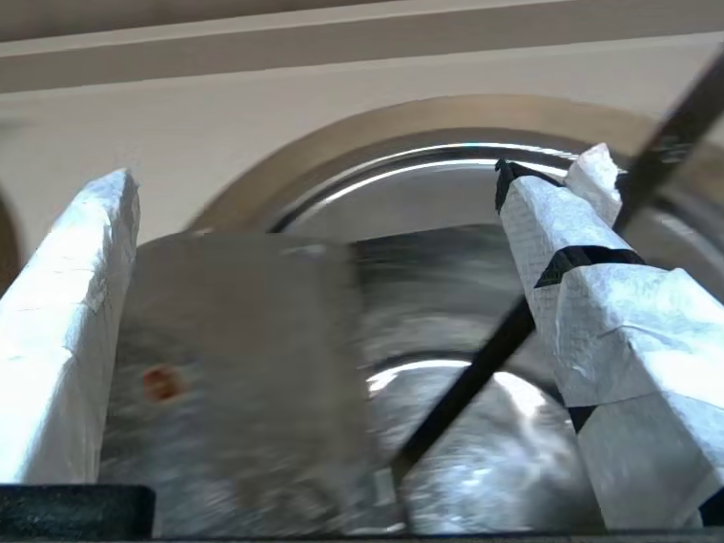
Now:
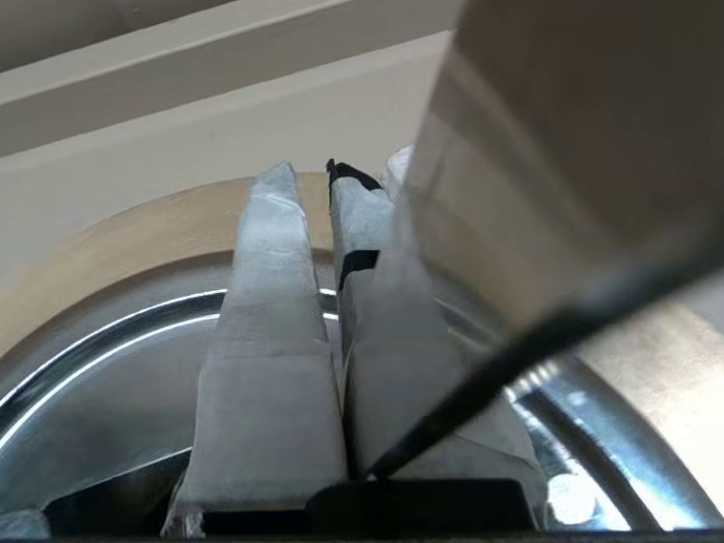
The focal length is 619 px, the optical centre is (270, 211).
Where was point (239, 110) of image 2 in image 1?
[540, 49]
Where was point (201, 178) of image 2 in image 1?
[510, 82]
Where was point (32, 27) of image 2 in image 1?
out of view
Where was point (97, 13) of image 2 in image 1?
out of view
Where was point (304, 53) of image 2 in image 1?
[595, 21]
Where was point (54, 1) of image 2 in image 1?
out of view
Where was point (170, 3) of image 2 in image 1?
out of view
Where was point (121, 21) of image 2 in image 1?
out of view
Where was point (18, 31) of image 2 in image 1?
out of view
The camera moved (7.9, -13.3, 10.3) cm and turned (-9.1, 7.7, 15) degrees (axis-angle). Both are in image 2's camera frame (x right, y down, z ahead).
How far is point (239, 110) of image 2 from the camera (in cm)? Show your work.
Same point in image 1: (540, 49)
Lens distortion: small
With the camera's turn undone = (540, 49) rotated by (9.1, -7.7, -15) degrees = (396, -107)
Parallax in y = -107 − 110 = -217 px
Pixels from centre = -107 − 211 = -318 px
Depth = (focal length × move down − pixels from centre × move ahead) / parallax = (619 × (-13.3) − (-318) × 10.3) / (-217) = (-8232.7 − (-3275.4)) / (-217) = -4957.3 / (-217) = 22.8 cm
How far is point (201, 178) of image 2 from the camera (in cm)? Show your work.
Same point in image 1: (510, 82)
Lens distortion: small
With the camera's turn undone = (510, 82) rotated by (9.1, -7.7, -15) degrees = (375, -66)
Parallax in y = -66 − 178 = -244 px
Pixels from centre = -66 − 211 = -277 px
Depth = (focal length × move down − pixels from centre × move ahead) / parallax = (619 × (-13.3) − (-277) × 10.3) / (-244) = (-8232.7 − (-2853.1)) / (-244) = -5379.6 / (-244) = 22.0 cm
